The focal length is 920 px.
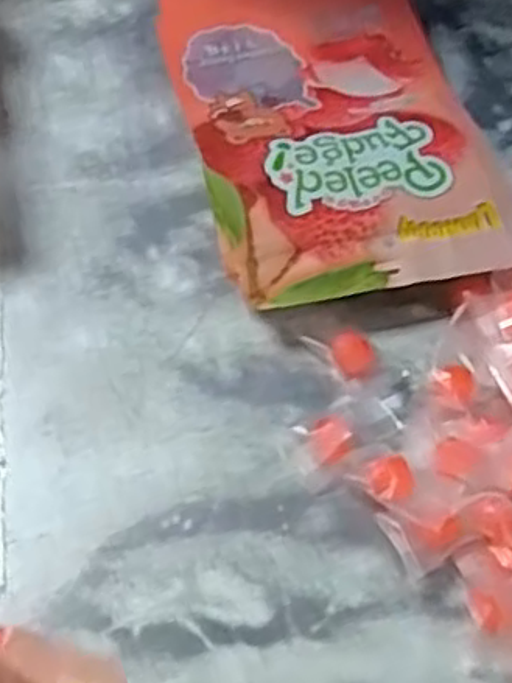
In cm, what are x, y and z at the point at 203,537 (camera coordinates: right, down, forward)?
(-2.4, 8.7, 41.6)

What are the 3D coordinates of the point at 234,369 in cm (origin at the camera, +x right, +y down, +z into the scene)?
(-1.1, 1.4, 45.8)

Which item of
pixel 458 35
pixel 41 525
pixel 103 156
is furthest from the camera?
pixel 458 35

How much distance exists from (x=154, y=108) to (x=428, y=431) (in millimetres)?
246

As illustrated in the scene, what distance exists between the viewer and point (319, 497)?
0.43 m

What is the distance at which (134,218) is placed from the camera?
0.50m

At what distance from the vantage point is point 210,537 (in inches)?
16.42

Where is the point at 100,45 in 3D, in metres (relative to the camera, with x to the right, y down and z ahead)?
(-0.096, -0.182, 0.557)

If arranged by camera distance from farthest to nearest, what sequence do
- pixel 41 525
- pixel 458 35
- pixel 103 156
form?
1. pixel 458 35
2. pixel 103 156
3. pixel 41 525

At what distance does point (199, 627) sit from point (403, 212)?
0.744 feet

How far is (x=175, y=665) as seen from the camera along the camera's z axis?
15.35 inches

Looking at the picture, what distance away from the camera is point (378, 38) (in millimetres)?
558

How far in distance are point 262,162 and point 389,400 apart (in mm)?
139

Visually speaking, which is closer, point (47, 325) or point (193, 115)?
point (47, 325)

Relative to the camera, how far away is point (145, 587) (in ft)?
1.33

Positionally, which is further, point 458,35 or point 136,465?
point 458,35

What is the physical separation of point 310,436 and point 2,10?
338mm

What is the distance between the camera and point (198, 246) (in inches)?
19.40

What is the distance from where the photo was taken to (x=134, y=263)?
0.48 meters

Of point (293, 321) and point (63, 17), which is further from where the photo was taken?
point (63, 17)

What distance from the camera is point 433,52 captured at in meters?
0.56

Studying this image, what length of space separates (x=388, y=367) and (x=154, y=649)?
17.3cm

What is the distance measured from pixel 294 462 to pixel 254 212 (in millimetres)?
126
